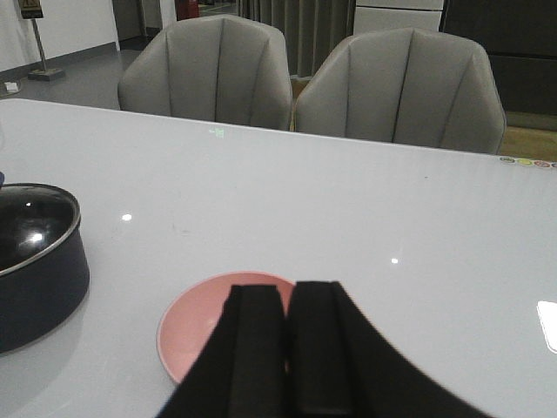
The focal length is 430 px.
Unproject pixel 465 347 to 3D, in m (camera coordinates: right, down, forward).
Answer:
(0.179, 0.141, 0.409)

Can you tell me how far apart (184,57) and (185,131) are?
0.406 meters

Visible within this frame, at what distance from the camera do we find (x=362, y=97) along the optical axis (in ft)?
3.615

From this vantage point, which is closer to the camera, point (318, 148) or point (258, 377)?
point (258, 377)

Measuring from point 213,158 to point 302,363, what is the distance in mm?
706

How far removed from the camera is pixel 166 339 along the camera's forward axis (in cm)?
34.5

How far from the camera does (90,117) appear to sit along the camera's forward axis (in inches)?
37.25

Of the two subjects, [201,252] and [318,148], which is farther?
[318,148]

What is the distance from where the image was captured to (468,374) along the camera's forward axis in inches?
15.09

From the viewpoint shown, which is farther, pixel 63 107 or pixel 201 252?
pixel 63 107

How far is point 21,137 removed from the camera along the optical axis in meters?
0.843

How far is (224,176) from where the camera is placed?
711 millimetres

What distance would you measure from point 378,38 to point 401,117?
0.674ft

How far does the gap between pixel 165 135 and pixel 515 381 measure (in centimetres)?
71.0

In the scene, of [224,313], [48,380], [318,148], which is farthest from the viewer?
[318,148]

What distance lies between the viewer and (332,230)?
57.8cm

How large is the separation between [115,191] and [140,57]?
64.8 centimetres

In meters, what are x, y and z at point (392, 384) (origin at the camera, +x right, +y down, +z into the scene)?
(0.020, 0.033, 0.076)

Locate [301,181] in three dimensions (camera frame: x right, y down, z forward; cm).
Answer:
(4.2, -2.9, 70.0)

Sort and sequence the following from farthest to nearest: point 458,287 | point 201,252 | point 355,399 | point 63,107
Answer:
point 63,107
point 201,252
point 458,287
point 355,399

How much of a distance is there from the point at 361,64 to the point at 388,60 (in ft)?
0.221

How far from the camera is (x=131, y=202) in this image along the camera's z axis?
0.633 m

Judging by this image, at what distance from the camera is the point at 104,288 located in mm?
470
